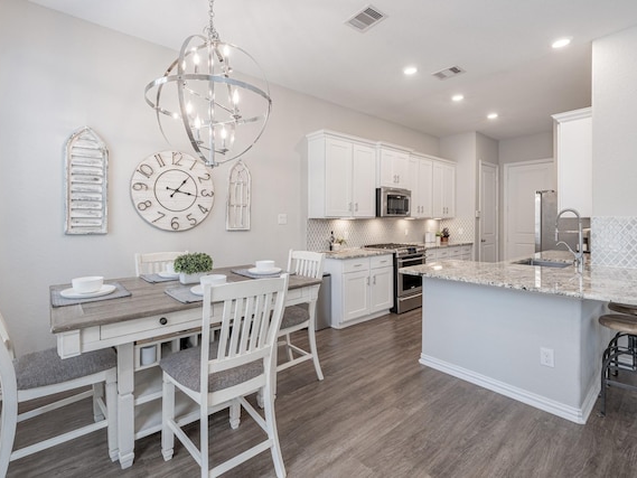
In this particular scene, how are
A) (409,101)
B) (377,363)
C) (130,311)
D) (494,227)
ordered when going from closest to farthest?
(130,311), (377,363), (409,101), (494,227)

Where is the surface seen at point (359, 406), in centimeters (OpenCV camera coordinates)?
(29, 118, 237)

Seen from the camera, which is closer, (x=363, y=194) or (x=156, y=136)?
(x=156, y=136)

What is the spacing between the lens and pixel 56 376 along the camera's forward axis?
1.65m

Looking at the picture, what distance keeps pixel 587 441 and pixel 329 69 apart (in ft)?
12.2

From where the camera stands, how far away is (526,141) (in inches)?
255

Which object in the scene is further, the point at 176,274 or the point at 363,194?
the point at 363,194

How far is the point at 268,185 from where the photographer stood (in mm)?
3993

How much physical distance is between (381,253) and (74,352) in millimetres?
3585

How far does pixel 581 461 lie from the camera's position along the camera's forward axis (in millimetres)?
1817

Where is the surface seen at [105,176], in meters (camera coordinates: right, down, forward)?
(-1.80, -0.53, 2.84)

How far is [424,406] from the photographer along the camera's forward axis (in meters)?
2.37

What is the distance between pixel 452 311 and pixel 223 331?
6.65ft

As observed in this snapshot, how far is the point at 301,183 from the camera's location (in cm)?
433

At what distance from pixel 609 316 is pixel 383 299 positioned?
247 cm

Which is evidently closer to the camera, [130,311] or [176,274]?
[130,311]

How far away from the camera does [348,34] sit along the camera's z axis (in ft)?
9.75

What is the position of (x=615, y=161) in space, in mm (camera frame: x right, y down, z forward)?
(2573, -670, 2968)

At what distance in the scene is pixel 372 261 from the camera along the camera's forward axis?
173 inches

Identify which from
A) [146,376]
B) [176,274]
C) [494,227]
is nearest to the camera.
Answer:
[146,376]

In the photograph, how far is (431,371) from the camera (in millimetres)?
2924

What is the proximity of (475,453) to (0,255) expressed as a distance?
3406 millimetres

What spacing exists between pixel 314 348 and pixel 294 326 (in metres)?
0.31
